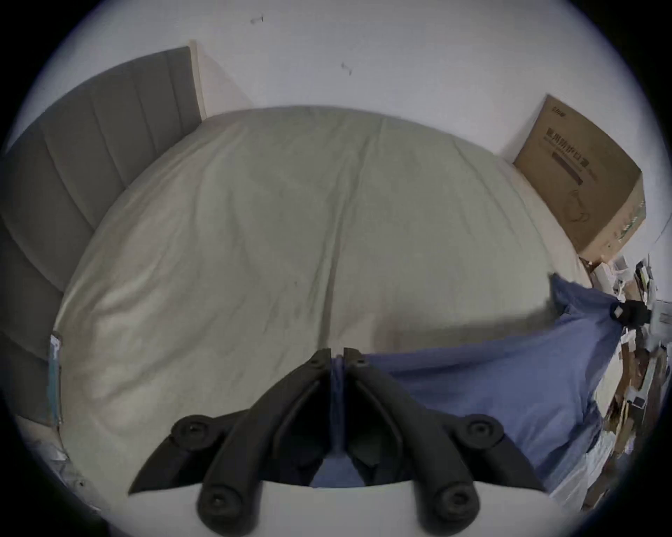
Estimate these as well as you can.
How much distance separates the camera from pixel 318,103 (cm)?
It's roughly 59.8 cm from the lens.

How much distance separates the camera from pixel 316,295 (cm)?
It's roughly 20.2 cm from the lens.

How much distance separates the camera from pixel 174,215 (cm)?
It's roughly 24.5 cm from the lens.

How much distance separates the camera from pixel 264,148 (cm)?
It's roughly 36.2 cm from the lens.

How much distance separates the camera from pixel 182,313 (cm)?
It's roughly 17.3 cm from the lens.

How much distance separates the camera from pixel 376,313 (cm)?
It's roughly 19.9 cm from the lens.

